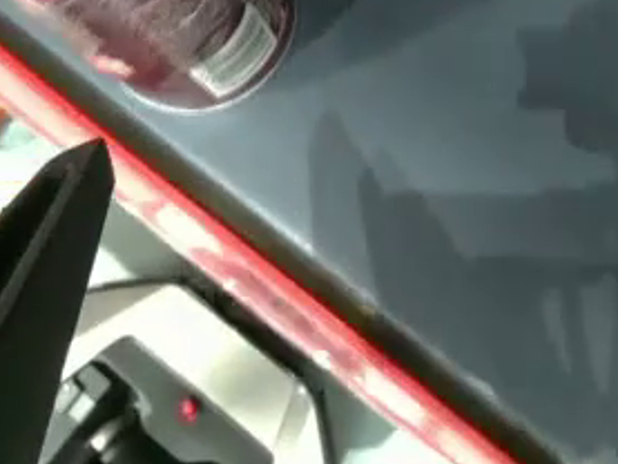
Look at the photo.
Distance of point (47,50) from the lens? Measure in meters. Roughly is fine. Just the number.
0.25
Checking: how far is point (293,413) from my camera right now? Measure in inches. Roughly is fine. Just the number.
39
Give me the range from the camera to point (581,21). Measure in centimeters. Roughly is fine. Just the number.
23
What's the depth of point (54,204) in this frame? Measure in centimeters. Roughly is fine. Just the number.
10
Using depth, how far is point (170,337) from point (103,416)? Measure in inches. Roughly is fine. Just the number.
5
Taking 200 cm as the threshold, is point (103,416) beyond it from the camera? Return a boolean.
false
